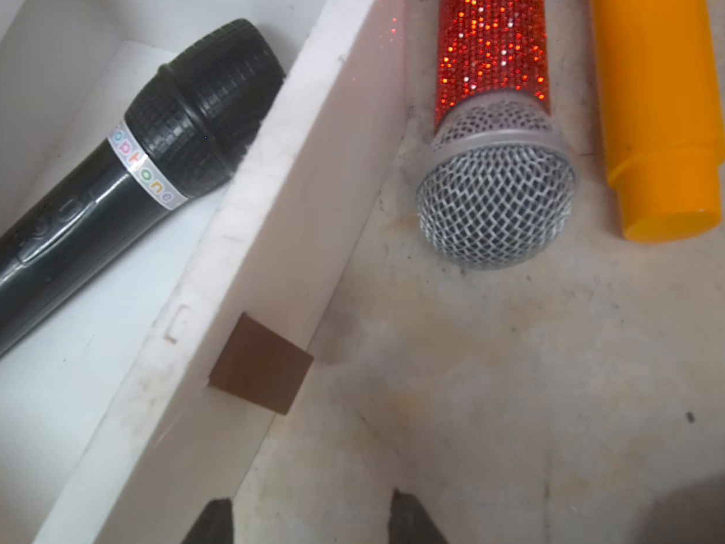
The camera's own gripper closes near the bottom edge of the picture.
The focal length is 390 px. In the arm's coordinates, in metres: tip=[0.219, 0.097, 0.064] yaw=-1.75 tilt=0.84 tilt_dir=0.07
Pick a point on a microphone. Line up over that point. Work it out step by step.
Microphone: at (178, 143)
Spot straight below the gripper: (350, 506)
Error right in the image ~ -0.057 m
Error up in the image ~ 0.126 m
Image right, in the arm's axes = (cos(yaw), sin(yaw)) = (cos(-1.75), sin(-1.75)) = (-0.178, -0.984)
Image up, in the arm's axes = (-sin(yaw), cos(yaw)) = (0.984, -0.178)
Move = error right * image right + error up * image up = -0.057 * (-0.178, -0.984) + 0.126 * (0.984, -0.178) = (0.134, 0.034) m
Goal = tip + move = (0.219, 0.097) + (0.134, 0.034) = (0.353, 0.131) m
Length of the move = sqrt(0.134**2 + 0.034**2) = 0.138 m
Lined up before the move (within 0.02 m)? 0.138 >= 0.02, so no
